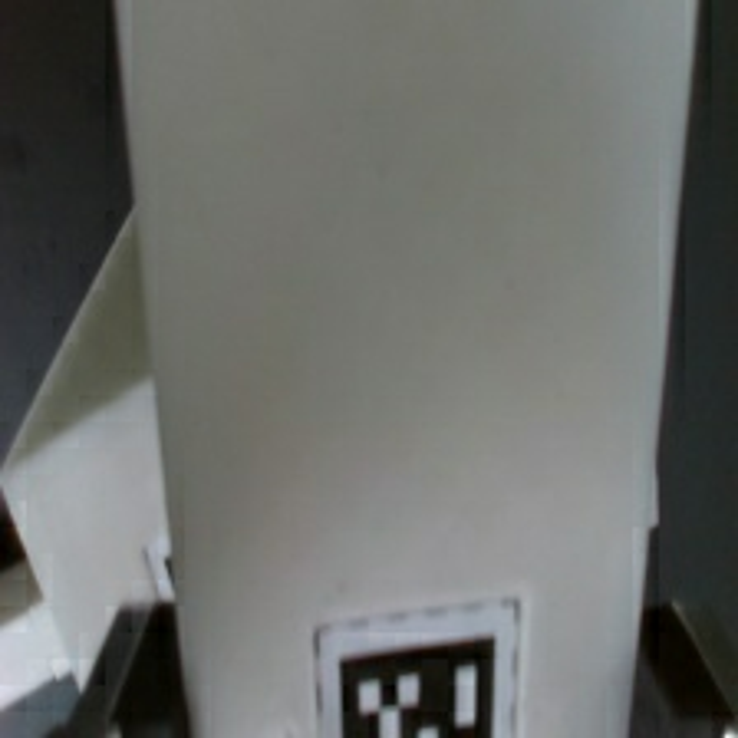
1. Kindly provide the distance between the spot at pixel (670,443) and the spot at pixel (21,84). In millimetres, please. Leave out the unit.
318
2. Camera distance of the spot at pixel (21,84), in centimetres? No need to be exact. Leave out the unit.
20
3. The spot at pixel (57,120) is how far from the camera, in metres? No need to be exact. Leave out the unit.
0.20
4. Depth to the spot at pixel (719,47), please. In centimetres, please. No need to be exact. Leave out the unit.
24
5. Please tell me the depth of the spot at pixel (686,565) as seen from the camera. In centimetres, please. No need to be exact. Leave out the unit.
30
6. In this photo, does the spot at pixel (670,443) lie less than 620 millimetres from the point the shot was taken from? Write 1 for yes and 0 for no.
1
